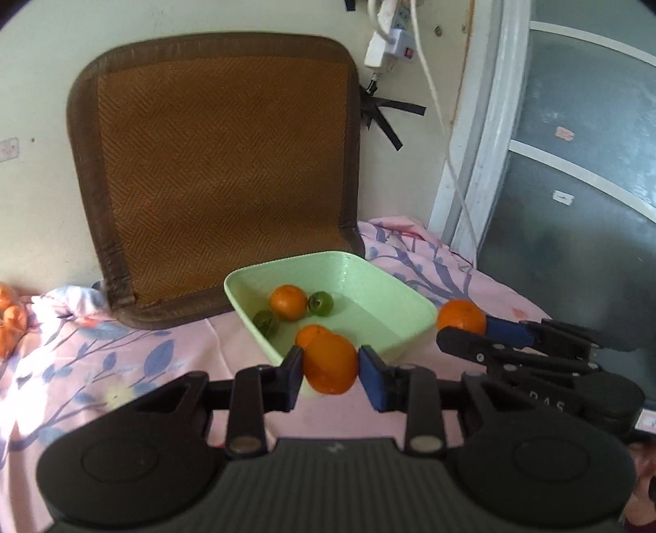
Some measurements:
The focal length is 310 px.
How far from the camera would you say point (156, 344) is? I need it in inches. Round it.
I'd estimate 10 in.
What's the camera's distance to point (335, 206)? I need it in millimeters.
Its depth is about 448 mm.
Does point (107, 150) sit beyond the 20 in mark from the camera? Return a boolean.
False
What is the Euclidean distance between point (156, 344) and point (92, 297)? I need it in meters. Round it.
Somewhere around 0.12 m.
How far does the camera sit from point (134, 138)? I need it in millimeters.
Roughly 248 mm.
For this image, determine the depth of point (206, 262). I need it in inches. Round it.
15 in.
